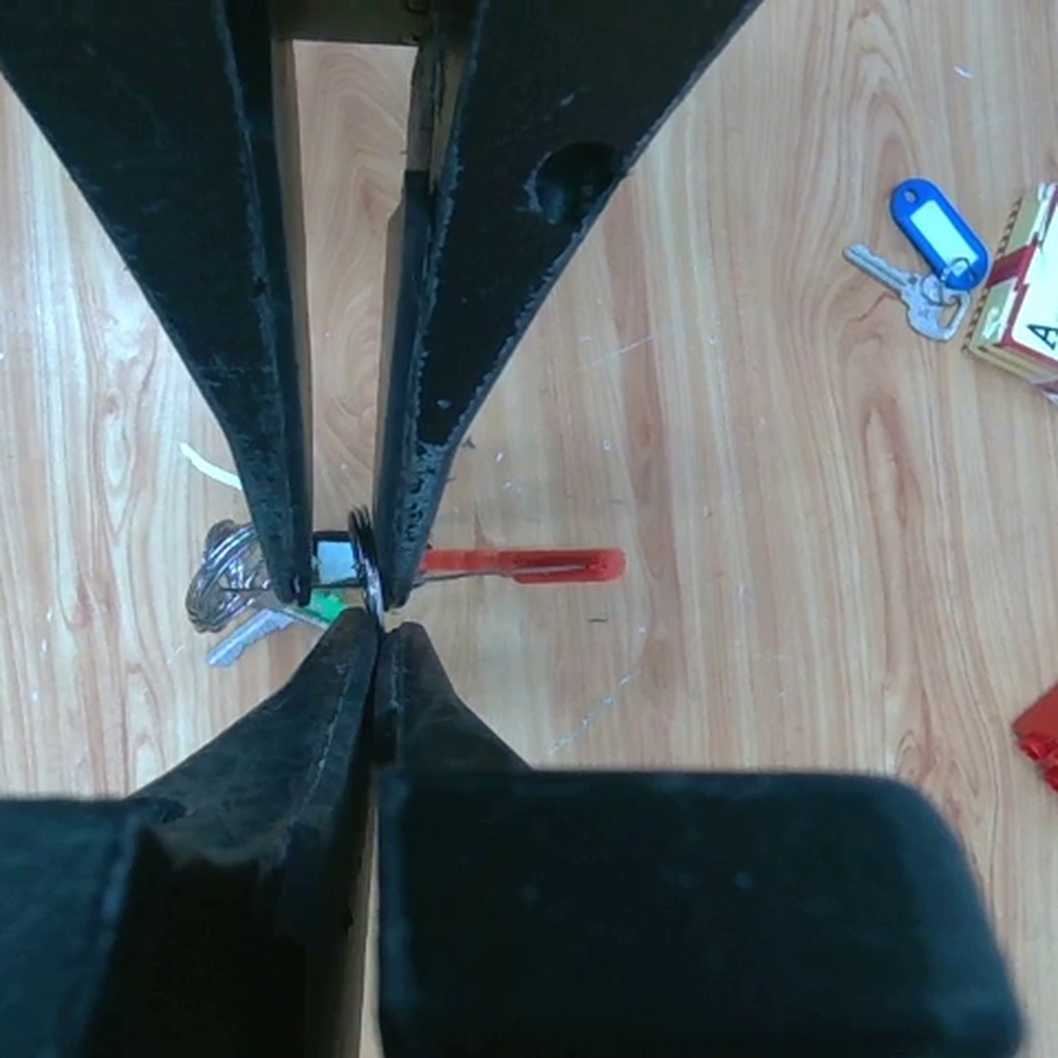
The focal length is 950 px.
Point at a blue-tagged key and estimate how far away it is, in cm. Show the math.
Location: (937, 230)
Edges: (901, 183), (977, 283)
Span in the image = sqrt((977 - 901)^2 + (283 - 183)^2) = 126 px
Real span: about 4.9 cm
Depth = focal length * real span / span in the image = 950 * 4.9 / 126 = 36.9 cm
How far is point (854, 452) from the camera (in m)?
0.360
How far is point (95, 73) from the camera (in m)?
0.069
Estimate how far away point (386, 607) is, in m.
0.141
